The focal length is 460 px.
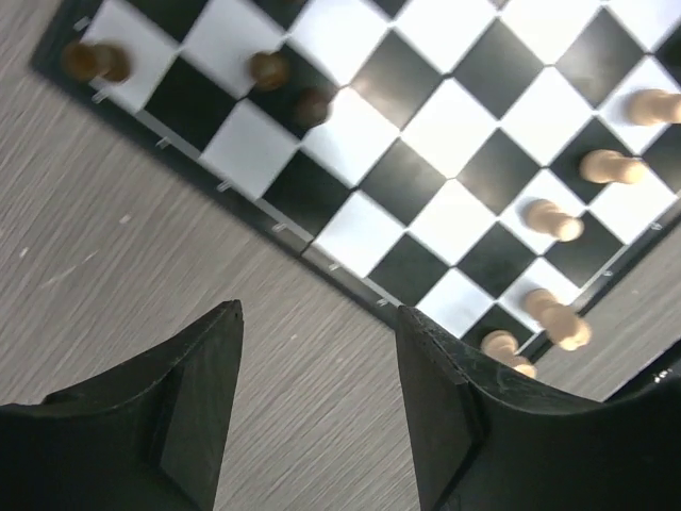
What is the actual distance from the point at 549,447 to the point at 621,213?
218 mm

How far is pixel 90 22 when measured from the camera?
18.2 cm

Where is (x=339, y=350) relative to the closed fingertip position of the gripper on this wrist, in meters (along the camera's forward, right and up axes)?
(0.112, 0.008, -0.035)

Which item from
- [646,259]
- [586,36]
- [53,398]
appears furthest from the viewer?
[646,259]

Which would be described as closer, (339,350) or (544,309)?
(544,309)

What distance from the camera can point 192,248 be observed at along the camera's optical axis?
0.234 metres

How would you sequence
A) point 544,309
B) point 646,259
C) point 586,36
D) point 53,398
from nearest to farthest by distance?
point 53,398 → point 586,36 → point 544,309 → point 646,259

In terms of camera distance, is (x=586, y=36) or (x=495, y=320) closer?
(x=586, y=36)

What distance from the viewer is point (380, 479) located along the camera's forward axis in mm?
296

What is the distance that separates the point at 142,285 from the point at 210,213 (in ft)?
0.180

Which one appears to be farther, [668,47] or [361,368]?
[361,368]

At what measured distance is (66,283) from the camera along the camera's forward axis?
0.770 feet

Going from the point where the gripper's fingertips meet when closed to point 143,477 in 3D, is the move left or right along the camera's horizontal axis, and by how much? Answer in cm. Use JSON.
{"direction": "left", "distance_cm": 2.2}

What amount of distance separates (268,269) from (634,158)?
0.176 meters

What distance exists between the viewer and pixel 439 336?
111mm

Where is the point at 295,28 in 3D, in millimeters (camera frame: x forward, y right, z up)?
(190, -19, 94)

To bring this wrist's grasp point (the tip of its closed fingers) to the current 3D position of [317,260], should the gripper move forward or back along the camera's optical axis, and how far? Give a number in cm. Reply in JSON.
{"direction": "forward", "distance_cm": 7.7}

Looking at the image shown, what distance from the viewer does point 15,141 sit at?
210mm

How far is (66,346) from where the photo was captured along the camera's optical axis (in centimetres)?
24.7

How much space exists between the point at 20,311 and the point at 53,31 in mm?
144

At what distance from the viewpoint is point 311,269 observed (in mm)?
228

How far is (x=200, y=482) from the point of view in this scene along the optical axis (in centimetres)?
10.0

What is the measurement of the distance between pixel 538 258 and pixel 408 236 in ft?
0.225

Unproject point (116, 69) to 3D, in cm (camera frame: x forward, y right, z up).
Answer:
(18.1, -9.0, 7.5)

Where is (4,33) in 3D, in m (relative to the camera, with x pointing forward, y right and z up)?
(0.195, -0.147, 0.097)

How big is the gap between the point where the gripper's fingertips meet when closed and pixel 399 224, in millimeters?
88

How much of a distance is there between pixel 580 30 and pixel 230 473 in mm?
302
